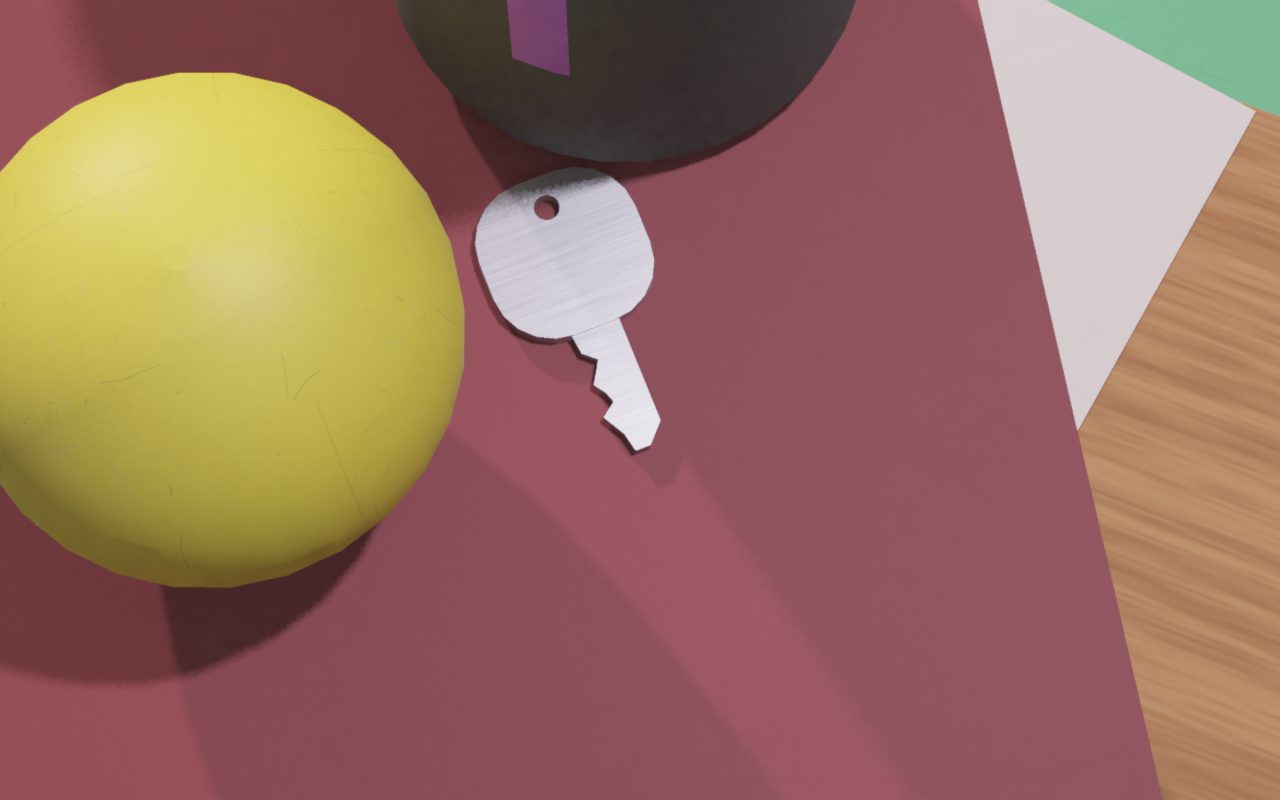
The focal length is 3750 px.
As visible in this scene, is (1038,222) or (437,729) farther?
(1038,222)

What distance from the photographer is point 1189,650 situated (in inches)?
45.09

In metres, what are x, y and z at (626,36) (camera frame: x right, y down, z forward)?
(-0.002, -0.050, 0.516)

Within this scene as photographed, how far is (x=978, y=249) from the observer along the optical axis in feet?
1.879

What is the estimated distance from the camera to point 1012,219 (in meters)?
0.574

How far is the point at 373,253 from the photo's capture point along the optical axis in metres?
0.507

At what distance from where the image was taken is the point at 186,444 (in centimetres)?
49.9

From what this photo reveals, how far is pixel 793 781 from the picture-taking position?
552 mm

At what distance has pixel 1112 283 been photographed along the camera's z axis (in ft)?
3.852

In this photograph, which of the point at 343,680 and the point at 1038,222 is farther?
the point at 1038,222

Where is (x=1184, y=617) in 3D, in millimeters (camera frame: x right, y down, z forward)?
(167, 67, 1148)

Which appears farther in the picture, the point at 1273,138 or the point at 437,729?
the point at 1273,138

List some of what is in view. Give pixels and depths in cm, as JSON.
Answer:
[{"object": "ball", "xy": [218, 330], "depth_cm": 49.5}]

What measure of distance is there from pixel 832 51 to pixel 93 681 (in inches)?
5.85

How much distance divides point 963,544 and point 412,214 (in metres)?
0.102

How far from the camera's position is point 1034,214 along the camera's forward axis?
1.180 m

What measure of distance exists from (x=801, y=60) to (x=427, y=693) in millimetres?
109

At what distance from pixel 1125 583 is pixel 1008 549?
598 millimetres
